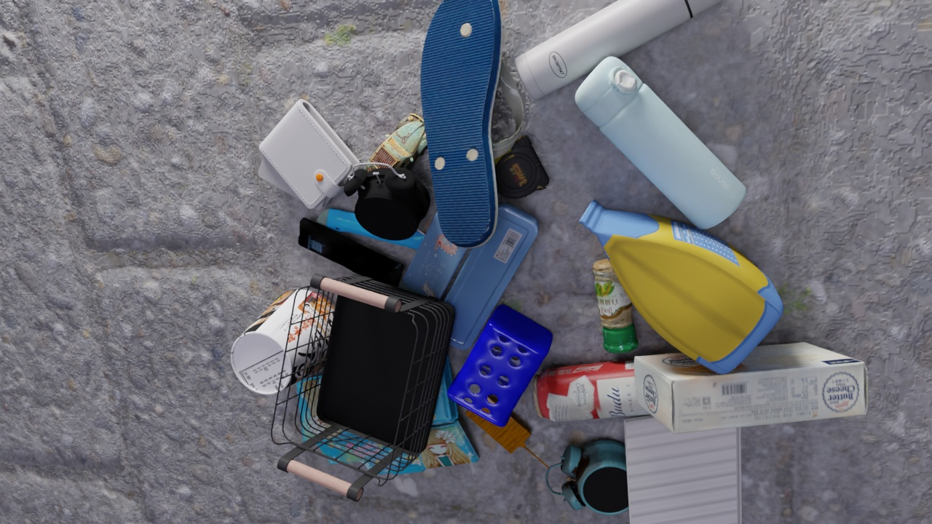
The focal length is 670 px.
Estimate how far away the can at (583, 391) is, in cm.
81.3
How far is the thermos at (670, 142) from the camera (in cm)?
70.8
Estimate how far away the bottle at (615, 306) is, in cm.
79.4
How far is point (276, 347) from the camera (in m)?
0.828
